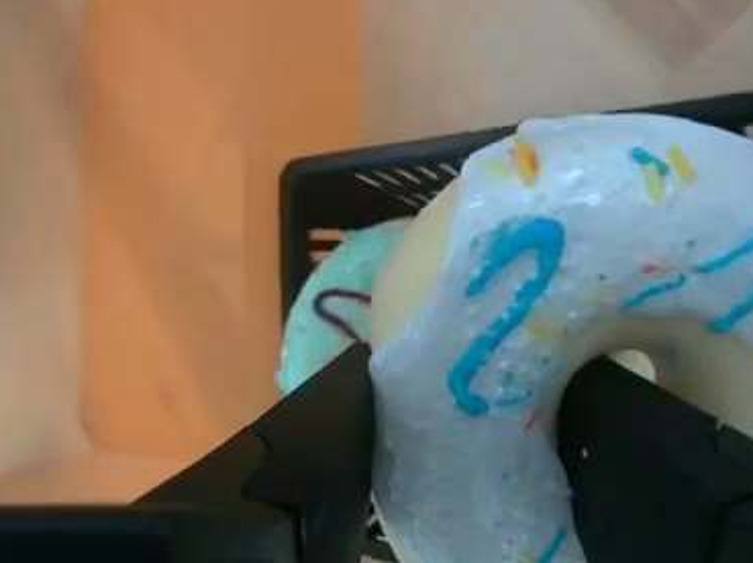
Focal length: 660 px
> camera to the donut near (629, 319) distance pls
Use m.
About 0.088 m.
> How far to the side of the end effector does the donut near (629, 319) lie, in m?
Right 0.020 m.
